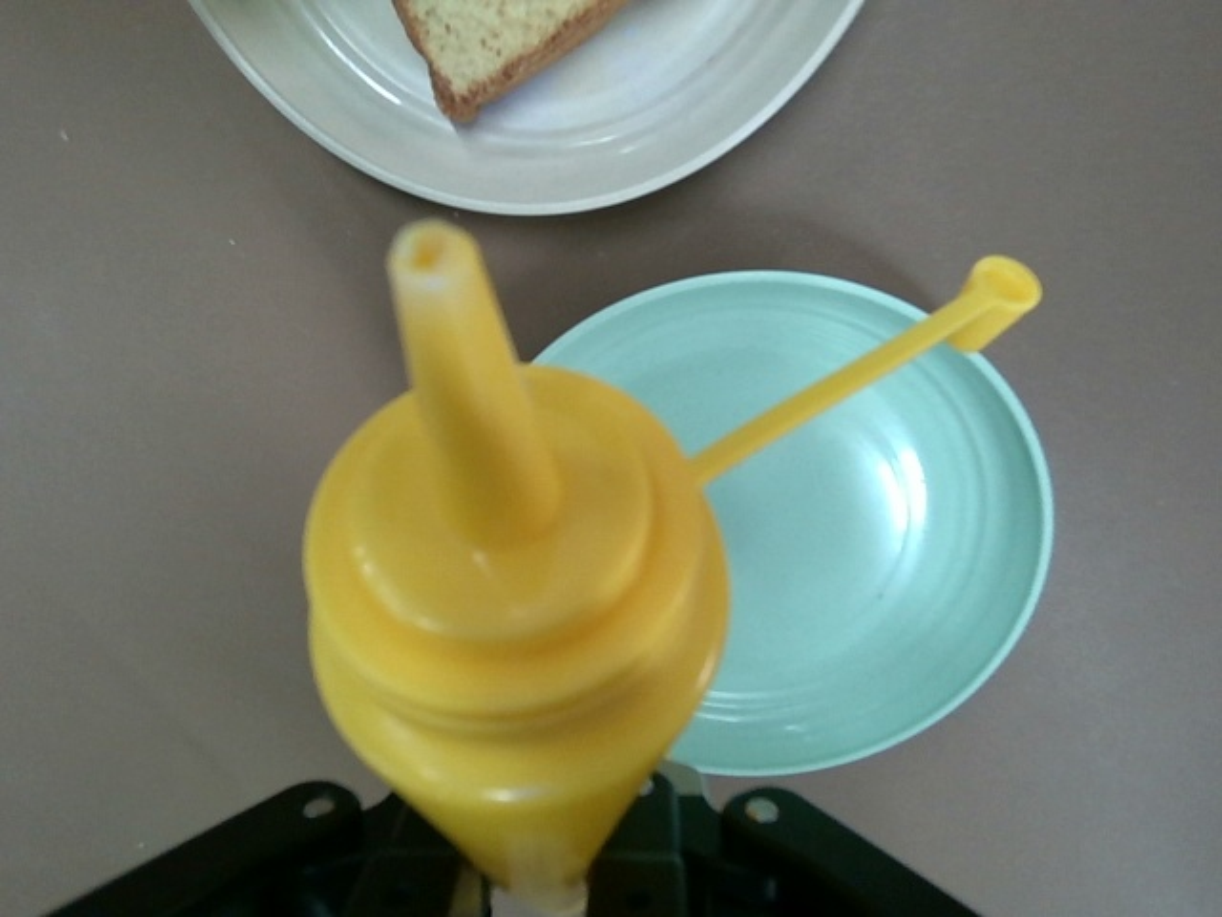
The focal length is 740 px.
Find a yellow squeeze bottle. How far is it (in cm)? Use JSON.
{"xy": [518, 610], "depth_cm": 7.7}
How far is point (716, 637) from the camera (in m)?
0.109
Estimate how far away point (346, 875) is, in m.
0.105
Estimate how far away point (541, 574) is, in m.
0.078
